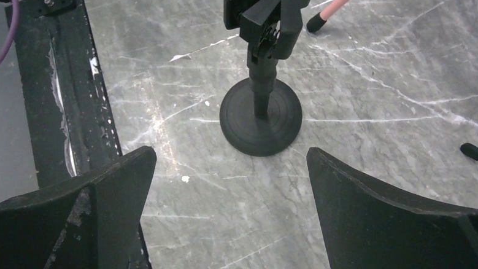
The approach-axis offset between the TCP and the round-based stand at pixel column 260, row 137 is 12.1 centimetres.
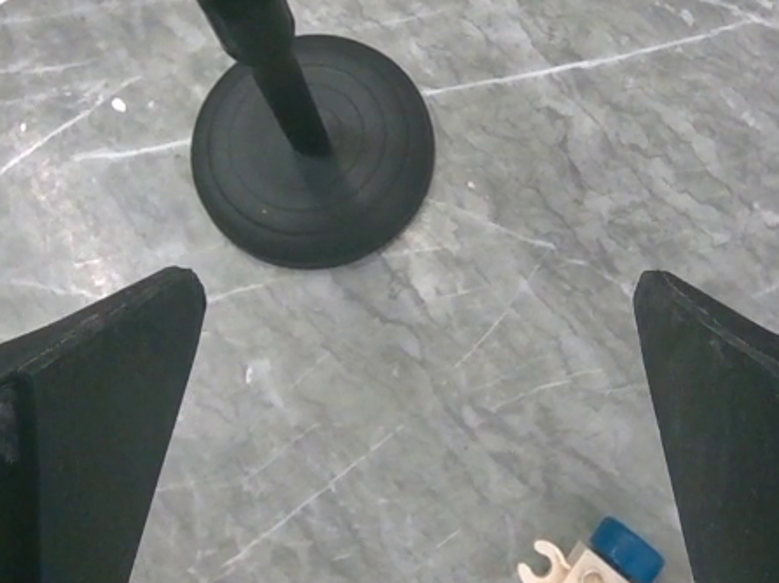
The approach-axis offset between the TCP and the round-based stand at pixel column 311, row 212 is 12.6 centimetres.
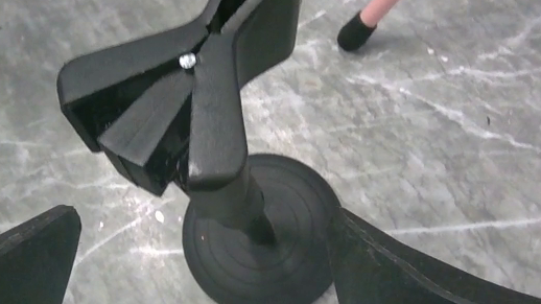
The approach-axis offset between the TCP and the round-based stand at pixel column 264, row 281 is 4.6 centimetres.
